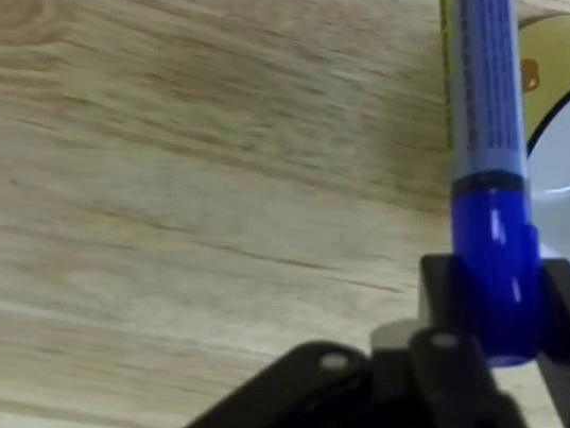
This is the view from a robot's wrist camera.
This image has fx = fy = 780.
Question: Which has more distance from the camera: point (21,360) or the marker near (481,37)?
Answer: Point (21,360)

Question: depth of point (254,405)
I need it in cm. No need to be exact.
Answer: 11 cm

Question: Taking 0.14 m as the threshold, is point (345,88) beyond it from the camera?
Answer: Yes

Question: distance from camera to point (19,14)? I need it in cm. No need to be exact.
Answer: 30 cm

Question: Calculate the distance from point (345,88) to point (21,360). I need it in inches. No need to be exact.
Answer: 8 in

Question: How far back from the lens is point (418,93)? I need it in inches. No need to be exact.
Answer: 13 in

